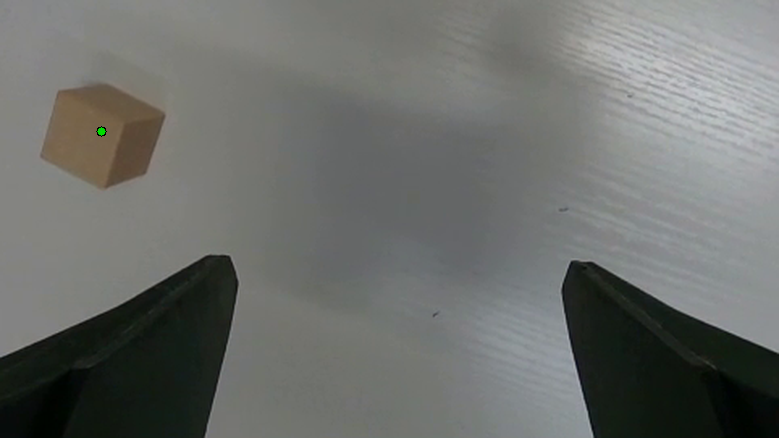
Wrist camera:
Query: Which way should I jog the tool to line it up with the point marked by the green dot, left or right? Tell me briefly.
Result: Left!
